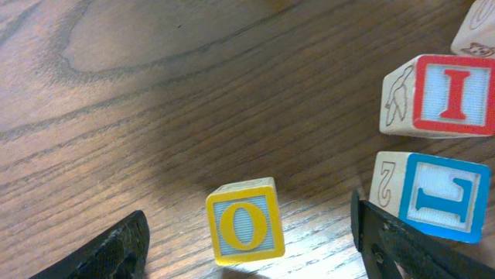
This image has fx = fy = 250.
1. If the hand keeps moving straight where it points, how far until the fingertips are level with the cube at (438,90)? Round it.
Roughly 1 inch
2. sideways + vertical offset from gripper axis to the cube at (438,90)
Right 7.6 centimeters, then up 4.8 centimeters
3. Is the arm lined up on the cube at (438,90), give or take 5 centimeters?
No
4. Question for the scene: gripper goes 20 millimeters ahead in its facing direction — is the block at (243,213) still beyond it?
No
